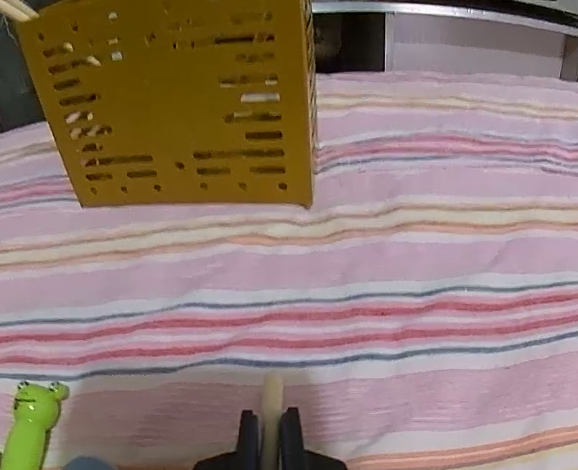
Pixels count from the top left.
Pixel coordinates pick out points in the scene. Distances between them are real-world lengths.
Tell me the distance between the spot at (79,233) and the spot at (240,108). Straight line: 11.7 cm.
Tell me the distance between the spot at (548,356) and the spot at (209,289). Straight line: 14.8 cm.
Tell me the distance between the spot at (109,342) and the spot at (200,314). Straight line: 4.1 cm.
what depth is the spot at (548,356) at Depth: 15.2 cm.
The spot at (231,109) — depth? About 21.7 cm from the camera.
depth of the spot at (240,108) Roughly 21.7 cm from the viewpoint.
